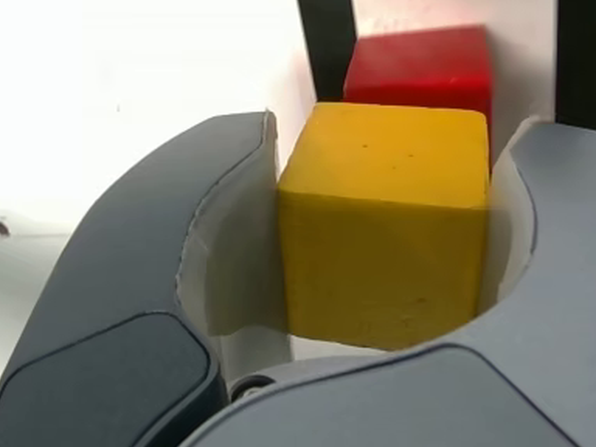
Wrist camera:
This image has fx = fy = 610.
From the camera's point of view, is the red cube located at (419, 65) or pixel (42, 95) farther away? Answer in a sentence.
Comparing pixel (42, 95) with the red cube located at (419, 65), the object at greater depth is pixel (42, 95).

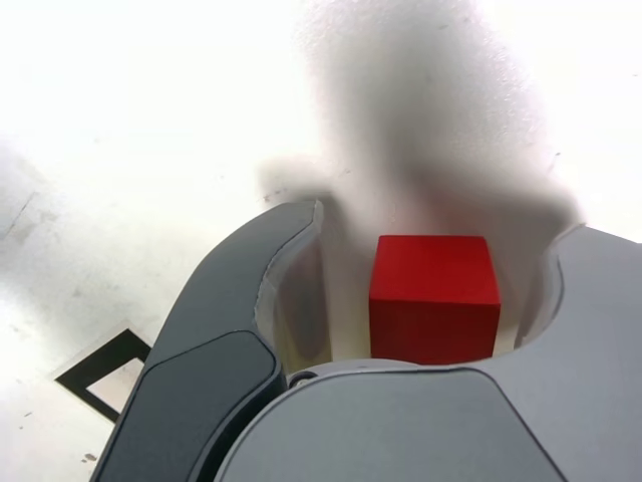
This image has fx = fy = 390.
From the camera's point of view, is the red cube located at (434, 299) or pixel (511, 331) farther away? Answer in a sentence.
Comparing pixel (511, 331) with the red cube located at (434, 299), the object at greater depth is pixel (511, 331).

